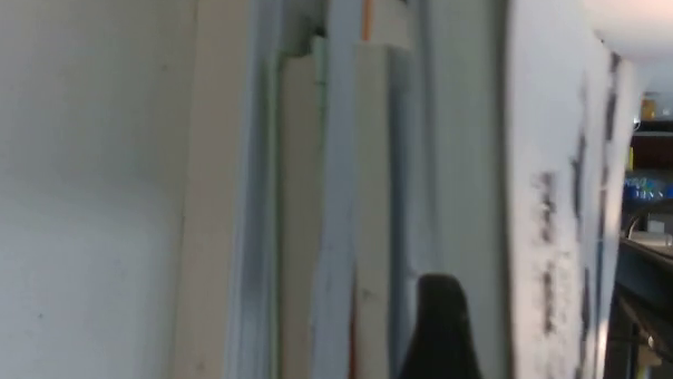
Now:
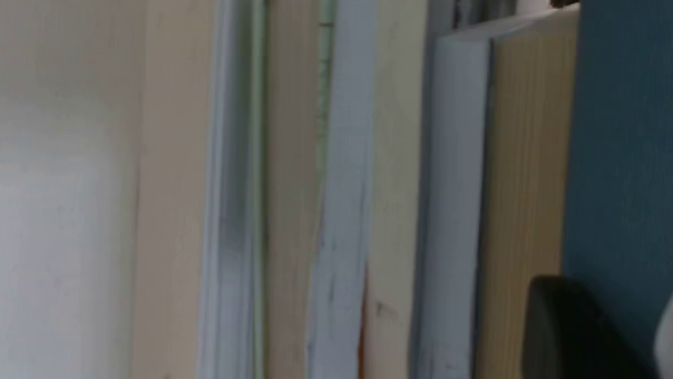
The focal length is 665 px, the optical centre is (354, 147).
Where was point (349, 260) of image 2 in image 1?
[341, 257]
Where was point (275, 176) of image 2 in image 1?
[286, 198]
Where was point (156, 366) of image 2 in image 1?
[192, 361]
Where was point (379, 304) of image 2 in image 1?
[365, 292]
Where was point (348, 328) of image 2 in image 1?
[341, 311]
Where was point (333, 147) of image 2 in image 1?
[327, 171]
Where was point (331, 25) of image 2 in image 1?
[324, 83]
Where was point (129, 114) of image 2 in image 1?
[177, 160]
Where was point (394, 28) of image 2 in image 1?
[367, 81]
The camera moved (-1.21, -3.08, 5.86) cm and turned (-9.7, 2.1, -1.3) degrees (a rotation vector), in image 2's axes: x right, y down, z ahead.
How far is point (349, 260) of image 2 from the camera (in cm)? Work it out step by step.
In image 1: (341, 257)
Lens distortion: small
Corrected for the turn = (341, 257) rotated by (9.7, -2.1, 1.3) degrees = (316, 143)
Shift in y = 143 - 260 = -117 px
Pixels from centre = 143 - 147 = -4 px
Depth = (focal length × move down - pixels from centre × move ahead) / shift = (665 × (-3.08) - (-4) × 5.86) / (-117) = (-2048.2 - (-23.44)) / (-117) = -2024.76 / (-117) = 17.3 cm
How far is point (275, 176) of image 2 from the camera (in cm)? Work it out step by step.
In image 1: (286, 198)
Lens distortion: small
Corrected for the turn = (286, 198) rotated by (9.7, -2.1, 1.3) degrees = (261, 83)
Shift in y = 83 - 176 = -93 px
Pixels from centre = 83 - 147 = -64 px
Depth = (focal length × move down - pixels from centre × move ahead) / shift = (665 × (-3.08) - (-64) × 5.86) / (-93) = (-2048.2 - (-375.04)) / (-93) = -1673.16 / (-93) = 18.0 cm
